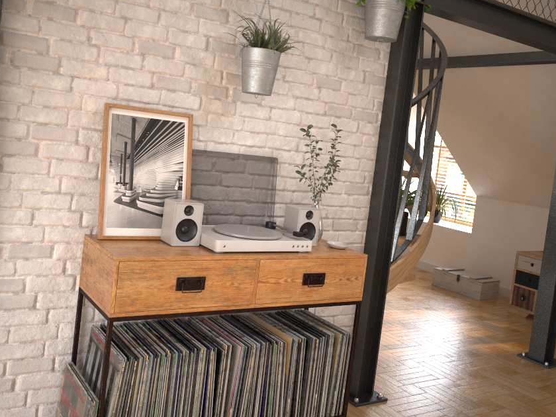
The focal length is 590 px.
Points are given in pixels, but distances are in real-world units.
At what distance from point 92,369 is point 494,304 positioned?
497cm

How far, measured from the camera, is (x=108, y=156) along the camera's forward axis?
2.50 m

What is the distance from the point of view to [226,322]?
9.46ft

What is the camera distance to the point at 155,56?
262 cm

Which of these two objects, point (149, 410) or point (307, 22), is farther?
point (307, 22)

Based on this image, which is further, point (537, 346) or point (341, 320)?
point (537, 346)

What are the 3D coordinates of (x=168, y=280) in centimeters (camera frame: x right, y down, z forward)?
(-43, 28, 233)

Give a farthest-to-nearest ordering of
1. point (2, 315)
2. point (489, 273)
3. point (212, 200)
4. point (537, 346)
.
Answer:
point (489, 273), point (537, 346), point (212, 200), point (2, 315)

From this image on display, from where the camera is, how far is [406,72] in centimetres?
342

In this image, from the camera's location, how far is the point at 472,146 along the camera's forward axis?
641cm

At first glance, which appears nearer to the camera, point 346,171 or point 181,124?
point 181,124

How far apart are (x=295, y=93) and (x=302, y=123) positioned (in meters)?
0.17

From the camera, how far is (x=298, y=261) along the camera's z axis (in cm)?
268

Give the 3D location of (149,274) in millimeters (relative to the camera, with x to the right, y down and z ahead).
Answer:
(-495, 253, 2285)

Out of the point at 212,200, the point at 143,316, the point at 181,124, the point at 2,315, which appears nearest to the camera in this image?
the point at 143,316

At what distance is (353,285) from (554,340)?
2.60m

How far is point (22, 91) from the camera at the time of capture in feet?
7.68

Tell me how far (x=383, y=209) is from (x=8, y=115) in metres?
2.10

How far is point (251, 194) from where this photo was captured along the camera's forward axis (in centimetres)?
299

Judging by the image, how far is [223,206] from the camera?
290cm

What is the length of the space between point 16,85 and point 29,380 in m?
1.25

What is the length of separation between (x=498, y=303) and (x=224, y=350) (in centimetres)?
469

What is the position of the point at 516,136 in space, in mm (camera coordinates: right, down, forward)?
(2358, -717, 5769)
